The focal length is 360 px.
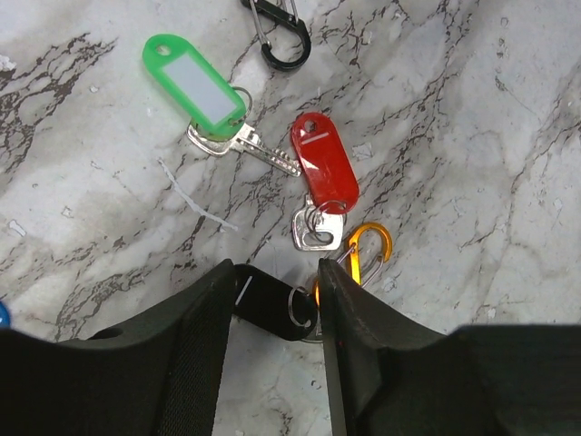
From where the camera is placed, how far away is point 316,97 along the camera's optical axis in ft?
0.55

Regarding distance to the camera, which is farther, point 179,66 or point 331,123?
point 331,123

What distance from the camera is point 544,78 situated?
213 mm

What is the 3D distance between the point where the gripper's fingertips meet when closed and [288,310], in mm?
23

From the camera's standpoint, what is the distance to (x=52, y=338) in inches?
5.28

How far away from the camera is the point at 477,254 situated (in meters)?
0.20

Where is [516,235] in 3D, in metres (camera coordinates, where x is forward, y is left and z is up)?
(0.210, -0.133, -0.008)

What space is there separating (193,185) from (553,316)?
0.758 ft

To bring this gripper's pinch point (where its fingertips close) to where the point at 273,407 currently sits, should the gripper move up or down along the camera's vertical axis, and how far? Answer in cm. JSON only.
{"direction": "down", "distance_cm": 6.7}

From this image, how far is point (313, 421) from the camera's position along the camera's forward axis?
171mm

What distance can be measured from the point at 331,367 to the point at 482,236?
5.50 inches

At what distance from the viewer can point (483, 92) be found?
0.651 feet

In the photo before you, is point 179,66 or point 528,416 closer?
point 528,416

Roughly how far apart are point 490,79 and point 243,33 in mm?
141

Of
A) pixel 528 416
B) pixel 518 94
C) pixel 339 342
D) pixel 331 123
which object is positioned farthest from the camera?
pixel 518 94

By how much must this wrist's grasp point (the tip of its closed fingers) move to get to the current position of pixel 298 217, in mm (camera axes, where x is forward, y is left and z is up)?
(15, -9, 21)

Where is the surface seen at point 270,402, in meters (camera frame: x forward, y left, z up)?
(0.163, 0.011, -0.083)

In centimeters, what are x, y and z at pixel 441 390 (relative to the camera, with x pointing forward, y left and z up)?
(3.8, -1.6, -1.8)

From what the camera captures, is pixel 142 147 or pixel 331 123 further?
pixel 331 123

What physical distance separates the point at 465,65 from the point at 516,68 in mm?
38

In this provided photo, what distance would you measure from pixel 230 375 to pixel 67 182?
104 mm

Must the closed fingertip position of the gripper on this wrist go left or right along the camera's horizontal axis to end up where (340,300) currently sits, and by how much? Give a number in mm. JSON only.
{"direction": "right", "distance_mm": 20}

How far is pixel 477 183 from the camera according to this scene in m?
0.20

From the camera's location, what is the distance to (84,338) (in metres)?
0.14

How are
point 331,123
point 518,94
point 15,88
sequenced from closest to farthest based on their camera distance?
point 15,88, point 331,123, point 518,94

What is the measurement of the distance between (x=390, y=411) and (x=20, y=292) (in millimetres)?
139

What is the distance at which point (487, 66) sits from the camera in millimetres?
199
